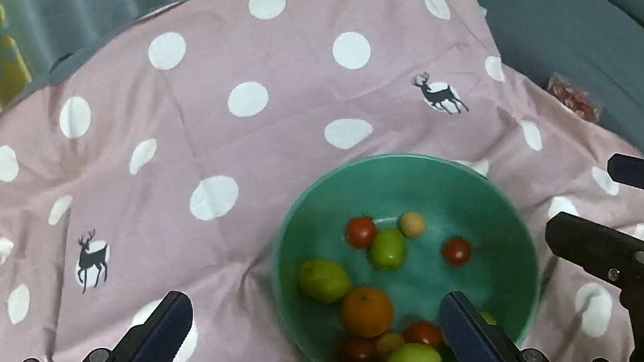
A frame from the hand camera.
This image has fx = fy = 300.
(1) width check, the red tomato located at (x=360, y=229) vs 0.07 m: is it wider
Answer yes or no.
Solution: No.
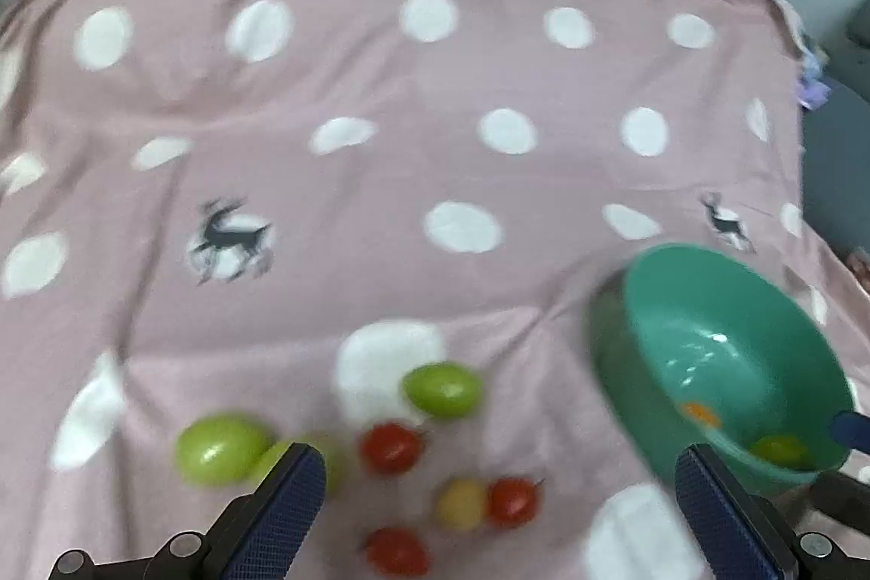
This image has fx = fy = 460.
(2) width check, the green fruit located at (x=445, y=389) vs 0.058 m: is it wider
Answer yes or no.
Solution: No.
